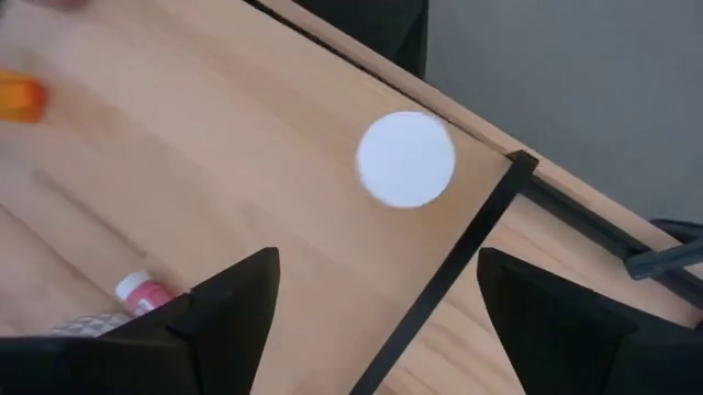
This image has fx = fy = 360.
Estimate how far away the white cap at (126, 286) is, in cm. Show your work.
True span ≈ 4.3 cm
Edges: (117, 295), (145, 272)
Span in the image = √((145 - 117)² + (295 - 272)²) = 36 px
Distance = focal length × true span / span in the image = 360 × 4.3 / 36 = 43.0 cm
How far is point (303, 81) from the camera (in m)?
0.245
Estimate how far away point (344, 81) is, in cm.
23.9
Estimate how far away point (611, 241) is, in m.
0.327
